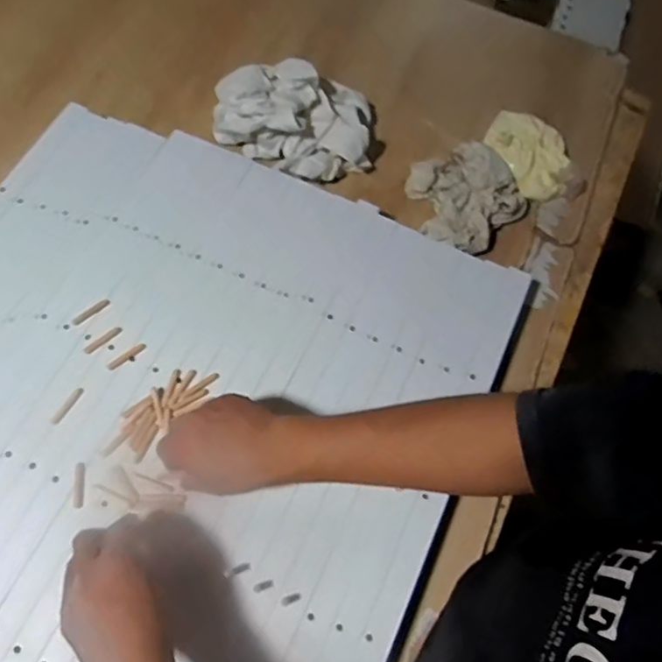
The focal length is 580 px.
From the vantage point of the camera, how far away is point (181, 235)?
612mm

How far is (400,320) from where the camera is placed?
23.27 inches

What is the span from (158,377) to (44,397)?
10.6 centimetres

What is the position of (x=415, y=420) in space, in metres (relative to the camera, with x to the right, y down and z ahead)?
(0.059, 0.062, 0.401)

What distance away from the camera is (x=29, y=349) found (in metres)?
0.551

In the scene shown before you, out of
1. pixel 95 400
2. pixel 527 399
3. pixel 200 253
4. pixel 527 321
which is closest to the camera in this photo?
pixel 527 399

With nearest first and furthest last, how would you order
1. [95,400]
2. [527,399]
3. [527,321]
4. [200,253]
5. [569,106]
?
[527,399]
[95,400]
[200,253]
[527,321]
[569,106]

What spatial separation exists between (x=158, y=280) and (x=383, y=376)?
0.251 m

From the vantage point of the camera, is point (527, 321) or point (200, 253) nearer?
point (200, 253)

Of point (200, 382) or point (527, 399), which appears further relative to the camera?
point (200, 382)

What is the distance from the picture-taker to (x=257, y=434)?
43.5 cm

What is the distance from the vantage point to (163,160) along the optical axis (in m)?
0.648

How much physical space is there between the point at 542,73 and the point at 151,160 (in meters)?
0.547

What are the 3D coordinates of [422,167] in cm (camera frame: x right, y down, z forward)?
(11.0, -19.7, 70.1)

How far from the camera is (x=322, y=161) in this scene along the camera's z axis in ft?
2.225

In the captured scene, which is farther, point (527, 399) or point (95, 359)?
point (95, 359)

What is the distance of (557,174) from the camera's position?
69.7 cm

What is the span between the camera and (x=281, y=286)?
59.9 cm

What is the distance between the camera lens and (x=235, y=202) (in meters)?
0.627

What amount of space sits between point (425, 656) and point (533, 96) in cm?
71.4

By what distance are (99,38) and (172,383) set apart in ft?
1.632

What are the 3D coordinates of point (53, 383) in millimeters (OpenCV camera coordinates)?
(-264, 50, 540)

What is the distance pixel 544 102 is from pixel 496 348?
1.378ft
